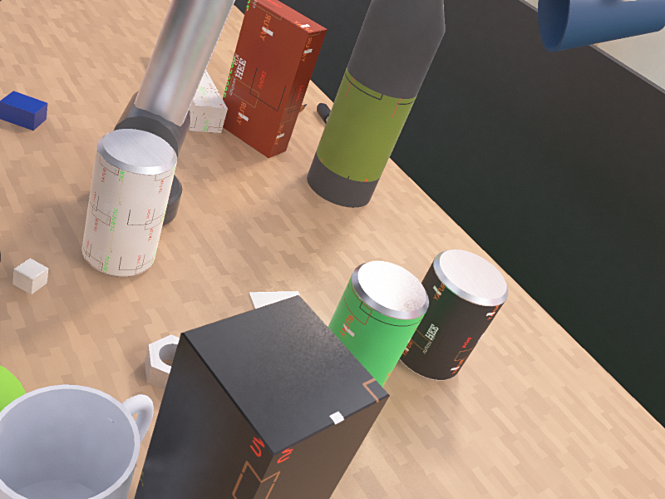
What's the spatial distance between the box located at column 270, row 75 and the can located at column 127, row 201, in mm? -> 324
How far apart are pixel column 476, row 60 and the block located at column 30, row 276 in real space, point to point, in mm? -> 898
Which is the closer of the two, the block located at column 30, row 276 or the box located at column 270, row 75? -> block
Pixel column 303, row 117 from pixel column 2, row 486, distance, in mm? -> 738
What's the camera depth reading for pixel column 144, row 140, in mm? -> 579
